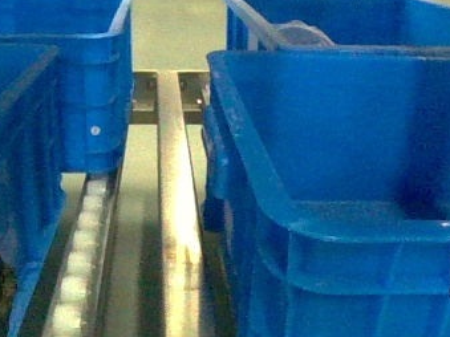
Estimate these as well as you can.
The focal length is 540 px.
Question: How much does the wrist need to advance for the fingertips to be even with the grey rail at column 174, row 256 in cm? Reply in plain English.
Answer: Something like 29.3 centimetres.

Question: gripper to the grey rail at column 174, row 256: go left or go right? Reply in plain English.
Answer: Left, judging by the image.

